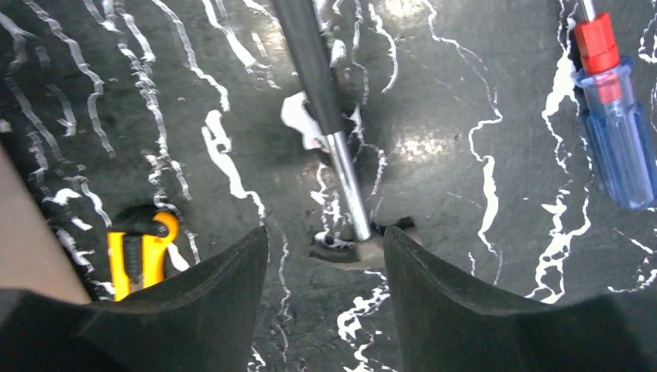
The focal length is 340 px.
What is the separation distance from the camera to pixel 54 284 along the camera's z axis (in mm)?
206

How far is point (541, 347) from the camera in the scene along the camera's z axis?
0.044 meters

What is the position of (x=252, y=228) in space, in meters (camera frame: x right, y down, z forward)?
(-0.048, 0.024, 0.209)

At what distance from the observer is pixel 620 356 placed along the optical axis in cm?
3.3

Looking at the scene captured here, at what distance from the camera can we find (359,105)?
0.173 meters

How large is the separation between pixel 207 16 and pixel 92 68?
68mm

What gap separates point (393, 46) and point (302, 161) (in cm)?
7.5

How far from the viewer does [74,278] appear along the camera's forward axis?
22.4 cm

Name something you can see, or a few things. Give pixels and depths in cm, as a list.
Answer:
- yellow knife (143, 252): 20.1 cm
- screwdriver (616, 147): 16.3 cm

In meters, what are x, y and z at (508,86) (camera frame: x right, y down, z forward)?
(0.089, -0.051, 0.165)

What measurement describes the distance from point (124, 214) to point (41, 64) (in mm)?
88

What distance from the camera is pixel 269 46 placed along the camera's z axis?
0.163 m

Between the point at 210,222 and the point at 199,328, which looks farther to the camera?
the point at 210,222

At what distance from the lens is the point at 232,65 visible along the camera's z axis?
0.550ft

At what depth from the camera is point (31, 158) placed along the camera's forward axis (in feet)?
0.642

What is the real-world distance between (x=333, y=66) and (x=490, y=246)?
142mm

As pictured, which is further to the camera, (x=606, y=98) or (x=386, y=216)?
(x=386, y=216)
